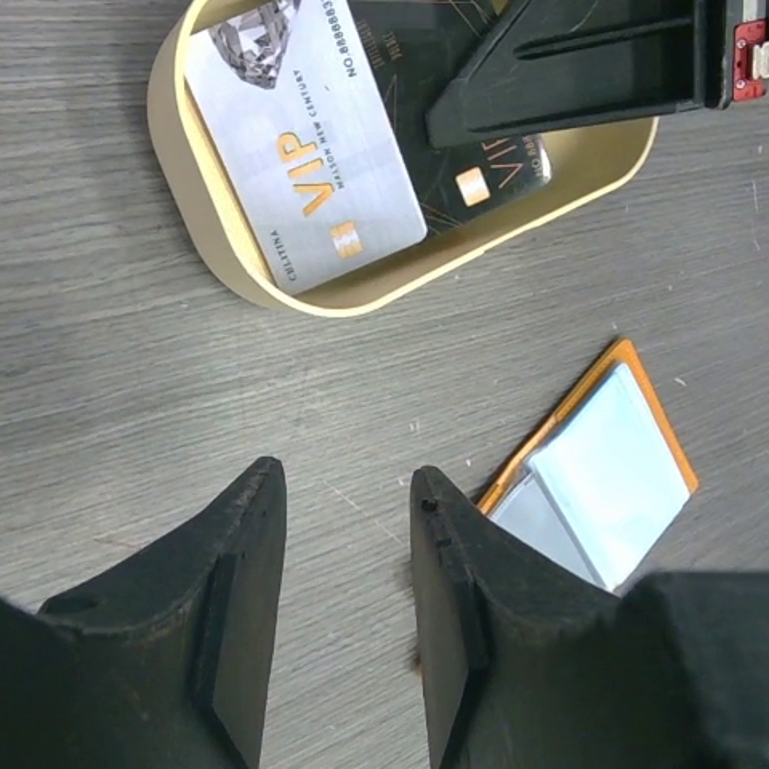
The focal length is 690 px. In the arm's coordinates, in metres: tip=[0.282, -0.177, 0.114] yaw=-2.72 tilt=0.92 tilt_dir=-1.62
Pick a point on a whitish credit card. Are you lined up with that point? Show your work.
Whitish credit card: at (277, 64)
Going straight down, the gripper lands at: (198, 422)
Gap right in the picture ~ 0.018 m
Gap up in the picture ~ 0.113 m
Picture right, in the arm's axes = (cos(yaw), sin(yaw)) = (cos(-2.72), sin(-2.72)) = (-0.912, -0.409)
Picture up, in the arm's axes = (-sin(yaw), cos(yaw)) = (0.409, -0.912)
Move = gap right * picture right + gap up * picture up = 0.018 * (-0.912, -0.409) + 0.113 * (0.409, -0.912) = (0.030, -0.110) m
Goal = tip + move = (0.282, -0.177) + (0.030, -0.110) = (0.312, -0.287) m
Length of the move = sqrt(0.030**2 + (-0.110)**2) = 0.114 m
Lined up (within 0.02 m)? 0.114 >= 0.02, so no
